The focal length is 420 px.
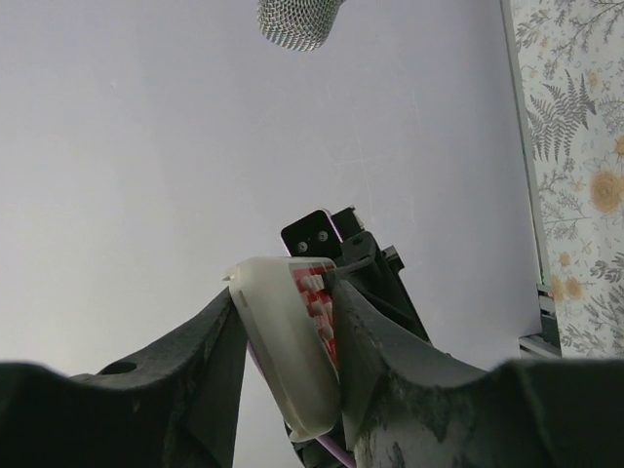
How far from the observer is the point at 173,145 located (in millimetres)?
648

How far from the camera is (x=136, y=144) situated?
64.3 cm

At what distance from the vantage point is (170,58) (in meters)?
0.643

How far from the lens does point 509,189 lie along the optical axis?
694mm

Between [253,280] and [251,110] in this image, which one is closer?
[253,280]

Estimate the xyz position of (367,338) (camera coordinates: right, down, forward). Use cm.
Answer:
(1.2, 2.3, 9.3)

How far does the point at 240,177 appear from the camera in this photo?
2.162 feet

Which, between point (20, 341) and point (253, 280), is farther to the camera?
point (20, 341)

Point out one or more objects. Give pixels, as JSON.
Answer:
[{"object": "blue-purple battery", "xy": [335, 448]}]

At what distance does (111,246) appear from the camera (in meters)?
0.645

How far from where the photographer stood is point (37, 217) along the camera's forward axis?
2.080ft

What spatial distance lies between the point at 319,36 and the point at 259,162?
17.33 inches

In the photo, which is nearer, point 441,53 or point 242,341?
point 242,341

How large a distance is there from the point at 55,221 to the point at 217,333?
2.162ft

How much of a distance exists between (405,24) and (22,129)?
2.024ft

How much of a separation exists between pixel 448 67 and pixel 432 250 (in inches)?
11.47

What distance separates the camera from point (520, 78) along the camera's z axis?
0.598m

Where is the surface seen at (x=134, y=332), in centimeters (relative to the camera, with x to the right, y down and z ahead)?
(-28.3, 15.7, 65.3)
